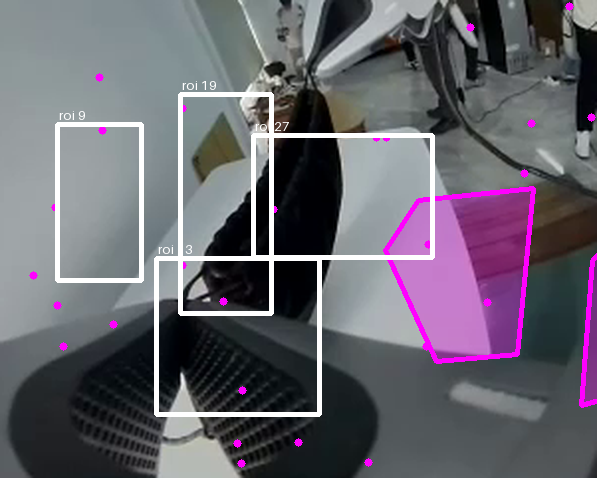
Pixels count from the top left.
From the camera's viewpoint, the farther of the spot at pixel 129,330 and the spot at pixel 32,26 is the spot at pixel 32,26.
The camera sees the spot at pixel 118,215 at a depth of 73 cm.
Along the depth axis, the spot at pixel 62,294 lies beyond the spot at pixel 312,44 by 28 cm.
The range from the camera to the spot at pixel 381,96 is 350 cm.
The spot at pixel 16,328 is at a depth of 42 cm.
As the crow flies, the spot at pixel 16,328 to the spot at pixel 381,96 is 395 cm.
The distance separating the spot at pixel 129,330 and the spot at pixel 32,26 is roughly 85 cm.
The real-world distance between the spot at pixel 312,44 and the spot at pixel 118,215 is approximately 72 cm.
